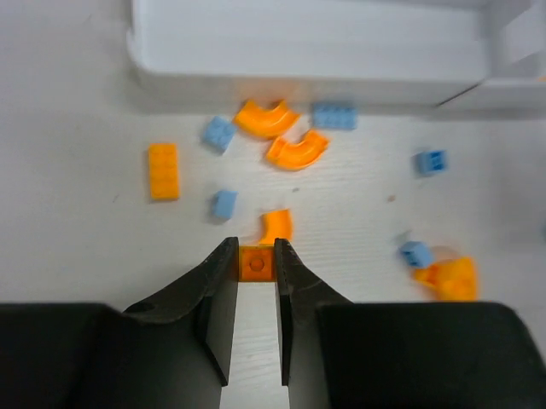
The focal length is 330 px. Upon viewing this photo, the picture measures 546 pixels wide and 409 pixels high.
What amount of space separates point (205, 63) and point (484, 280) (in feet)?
0.82

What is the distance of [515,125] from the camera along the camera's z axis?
0.27 metres

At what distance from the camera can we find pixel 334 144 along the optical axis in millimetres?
228

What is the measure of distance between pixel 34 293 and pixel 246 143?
0.15 m

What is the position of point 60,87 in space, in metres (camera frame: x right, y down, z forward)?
(-0.123, -0.070, 0.190)

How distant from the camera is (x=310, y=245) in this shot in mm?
219

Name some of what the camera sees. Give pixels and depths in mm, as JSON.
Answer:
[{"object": "orange flat brick", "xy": [164, 169], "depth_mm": 193}, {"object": "small orange brick", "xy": [256, 263], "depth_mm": 135}]

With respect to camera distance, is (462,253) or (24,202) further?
(462,253)

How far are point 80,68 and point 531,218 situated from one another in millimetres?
338

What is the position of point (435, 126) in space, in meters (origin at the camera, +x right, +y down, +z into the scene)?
(0.120, -0.062, 0.247)

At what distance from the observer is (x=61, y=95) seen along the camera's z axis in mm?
190

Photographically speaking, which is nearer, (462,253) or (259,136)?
(259,136)

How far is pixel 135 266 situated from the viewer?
7.62 inches

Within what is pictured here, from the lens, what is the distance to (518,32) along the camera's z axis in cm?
24.6

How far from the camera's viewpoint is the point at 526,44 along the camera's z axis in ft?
0.80

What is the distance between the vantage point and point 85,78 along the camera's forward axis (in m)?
0.19

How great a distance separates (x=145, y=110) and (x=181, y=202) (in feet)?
0.20

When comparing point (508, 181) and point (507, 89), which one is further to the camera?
point (508, 181)
